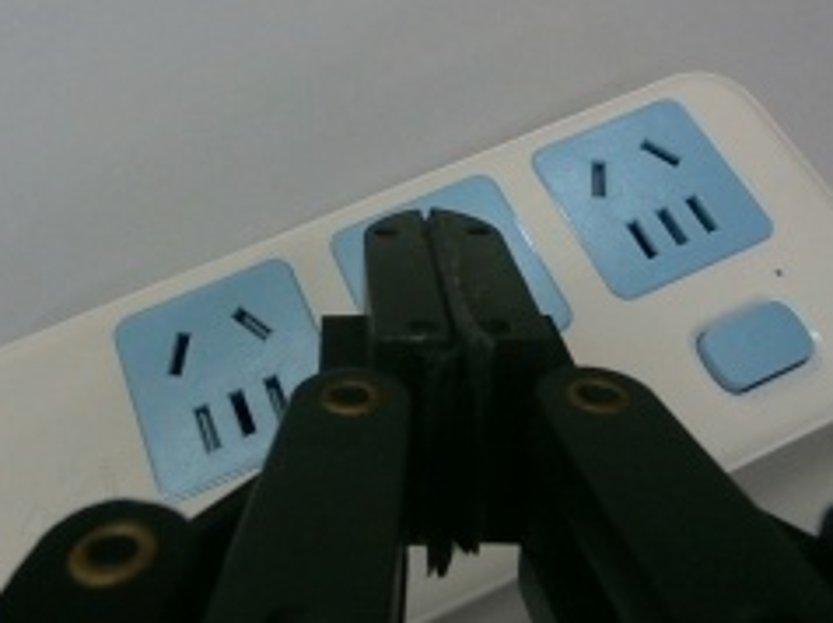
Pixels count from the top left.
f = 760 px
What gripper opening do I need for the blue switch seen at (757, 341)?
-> 1.2 cm
